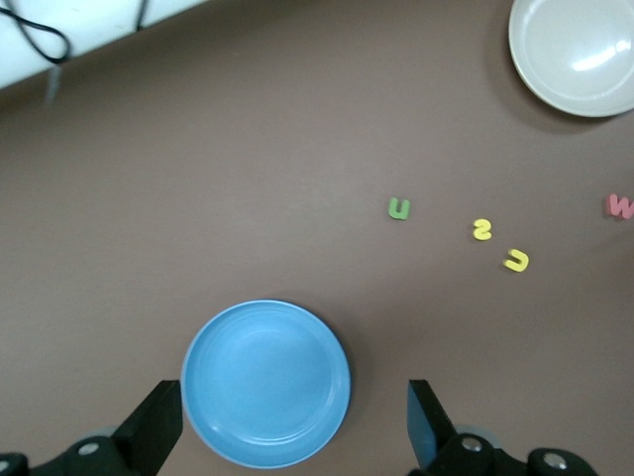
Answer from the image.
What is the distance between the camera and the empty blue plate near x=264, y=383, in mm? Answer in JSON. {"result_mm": 466}
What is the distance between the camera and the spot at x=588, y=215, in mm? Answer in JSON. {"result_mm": 462}
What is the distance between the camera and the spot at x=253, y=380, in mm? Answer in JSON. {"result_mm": 467}
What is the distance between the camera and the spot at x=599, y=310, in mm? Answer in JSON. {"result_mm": 460}
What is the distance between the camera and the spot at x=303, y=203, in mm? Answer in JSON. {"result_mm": 473}
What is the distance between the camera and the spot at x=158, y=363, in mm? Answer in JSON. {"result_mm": 477}
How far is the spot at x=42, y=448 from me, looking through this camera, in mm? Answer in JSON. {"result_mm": 480}
